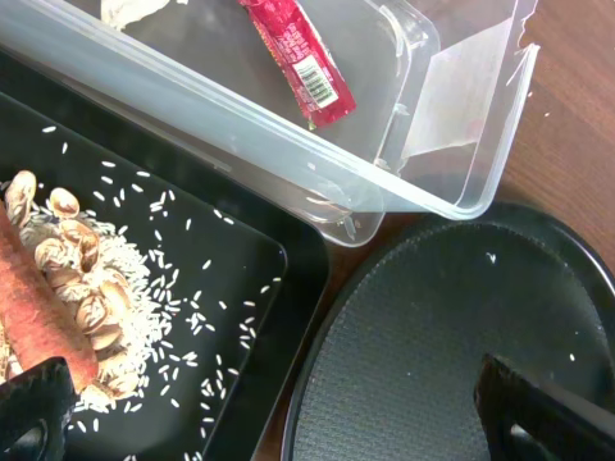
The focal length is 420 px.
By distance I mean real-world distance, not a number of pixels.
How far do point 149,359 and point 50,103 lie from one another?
0.15 m

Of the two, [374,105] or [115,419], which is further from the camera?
[374,105]

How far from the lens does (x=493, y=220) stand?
1.148 feet

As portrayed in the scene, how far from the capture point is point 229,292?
255 mm

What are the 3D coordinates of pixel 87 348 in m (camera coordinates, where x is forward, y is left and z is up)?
(0.194, 0.107, -0.058)

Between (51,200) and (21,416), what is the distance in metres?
0.17

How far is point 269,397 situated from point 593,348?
1.065 ft

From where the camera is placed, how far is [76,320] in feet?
0.67

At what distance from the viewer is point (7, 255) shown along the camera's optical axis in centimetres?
18.6

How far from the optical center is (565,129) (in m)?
0.41

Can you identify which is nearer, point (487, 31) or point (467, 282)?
point (487, 31)

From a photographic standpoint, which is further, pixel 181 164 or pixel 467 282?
pixel 467 282

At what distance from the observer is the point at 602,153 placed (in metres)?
0.43

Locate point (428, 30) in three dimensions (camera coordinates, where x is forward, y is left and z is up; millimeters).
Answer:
(326, -93, 155)

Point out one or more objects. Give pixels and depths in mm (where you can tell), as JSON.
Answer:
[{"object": "carrot", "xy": [14, 277], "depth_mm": 185}, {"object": "black tray", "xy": [251, 256], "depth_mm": 263}, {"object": "clear tub", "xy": [431, 192]}, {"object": "red wrapper", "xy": [299, 58], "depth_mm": 268}]

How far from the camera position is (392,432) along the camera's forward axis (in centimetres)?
30.1

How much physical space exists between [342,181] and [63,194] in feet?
0.49

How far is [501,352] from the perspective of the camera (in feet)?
1.15
